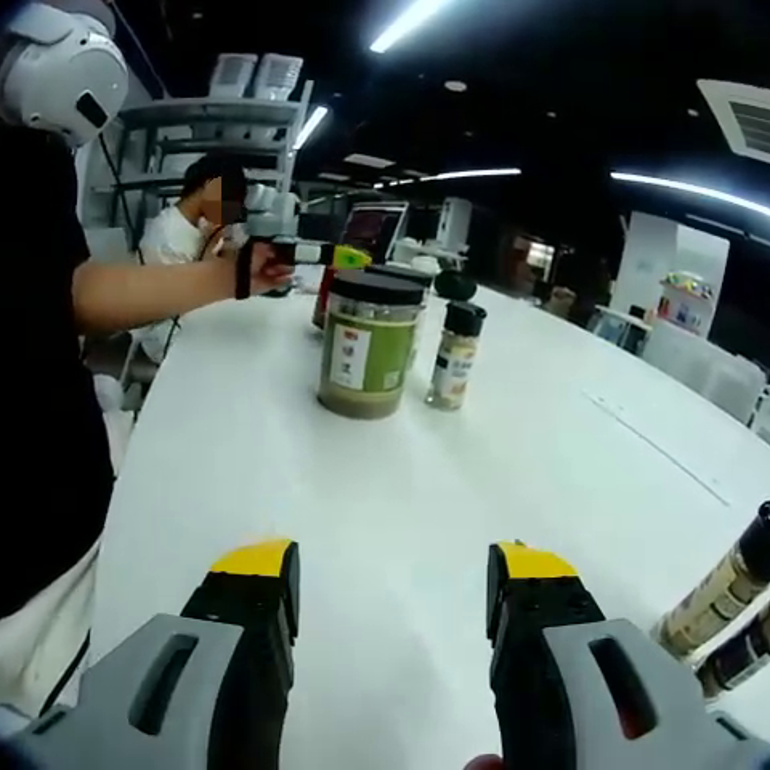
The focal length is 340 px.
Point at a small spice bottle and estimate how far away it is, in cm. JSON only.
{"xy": [466, 320], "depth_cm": 31.2}
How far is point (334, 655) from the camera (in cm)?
11.8
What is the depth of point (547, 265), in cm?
482.7
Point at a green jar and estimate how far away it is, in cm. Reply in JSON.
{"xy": [372, 308], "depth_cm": 26.5}
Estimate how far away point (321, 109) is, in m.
2.975
